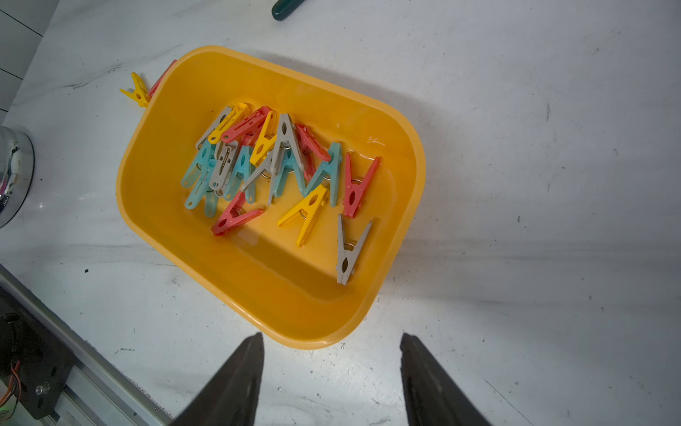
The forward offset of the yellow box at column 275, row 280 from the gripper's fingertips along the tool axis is 11.1 cm.
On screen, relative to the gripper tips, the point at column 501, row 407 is lower.
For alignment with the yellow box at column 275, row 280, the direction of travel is left.
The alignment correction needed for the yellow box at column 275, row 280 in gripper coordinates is 5.6 cm to the left and 6.5 cm down.
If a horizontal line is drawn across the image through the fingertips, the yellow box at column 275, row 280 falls above it.
